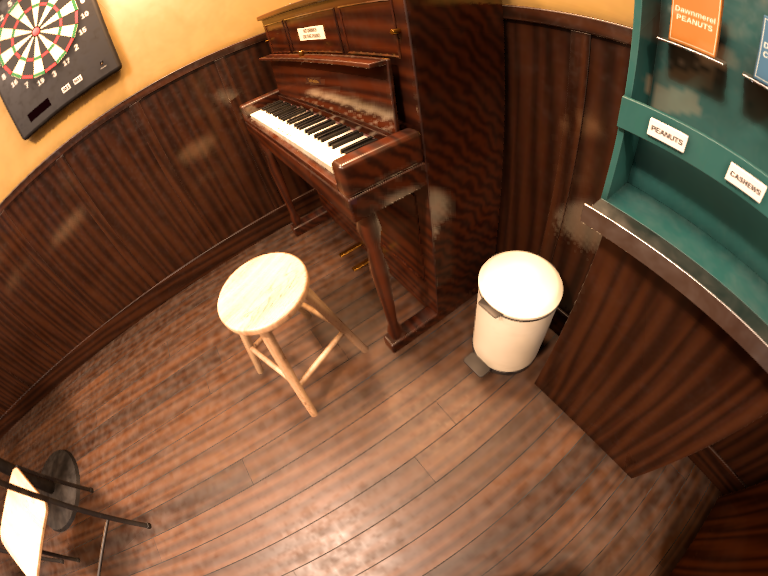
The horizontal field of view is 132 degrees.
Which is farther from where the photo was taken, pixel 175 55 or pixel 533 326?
pixel 175 55

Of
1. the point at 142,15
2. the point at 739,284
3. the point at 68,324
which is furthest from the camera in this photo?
the point at 68,324

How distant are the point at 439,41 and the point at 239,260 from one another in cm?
151.9

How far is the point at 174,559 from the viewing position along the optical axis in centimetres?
76.0

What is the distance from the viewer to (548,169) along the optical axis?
2.635ft

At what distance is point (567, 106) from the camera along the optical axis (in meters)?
0.628

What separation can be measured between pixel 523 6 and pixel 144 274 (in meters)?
1.928

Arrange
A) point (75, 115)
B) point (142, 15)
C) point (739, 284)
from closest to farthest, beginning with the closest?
point (739, 284), point (142, 15), point (75, 115)

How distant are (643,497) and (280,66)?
1998mm

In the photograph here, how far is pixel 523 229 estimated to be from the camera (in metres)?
1.032

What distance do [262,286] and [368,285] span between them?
60.3 cm

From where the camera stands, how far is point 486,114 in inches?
29.95

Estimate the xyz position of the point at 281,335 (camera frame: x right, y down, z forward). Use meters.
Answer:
(-0.430, 0.199, 1.350)

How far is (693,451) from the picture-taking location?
48.2 cm

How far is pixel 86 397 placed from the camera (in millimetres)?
1267

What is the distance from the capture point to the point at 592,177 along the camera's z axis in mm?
691

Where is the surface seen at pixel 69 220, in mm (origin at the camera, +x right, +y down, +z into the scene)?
(-1466, -315, 1045)

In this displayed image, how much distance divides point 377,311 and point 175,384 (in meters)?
0.978

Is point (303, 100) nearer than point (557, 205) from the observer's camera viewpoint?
No

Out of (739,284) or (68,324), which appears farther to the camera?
(68,324)

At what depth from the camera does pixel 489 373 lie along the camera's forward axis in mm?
1099

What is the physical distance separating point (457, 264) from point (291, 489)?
36.98 inches

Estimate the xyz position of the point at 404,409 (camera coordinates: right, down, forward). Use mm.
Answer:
(69, 408, 1071)
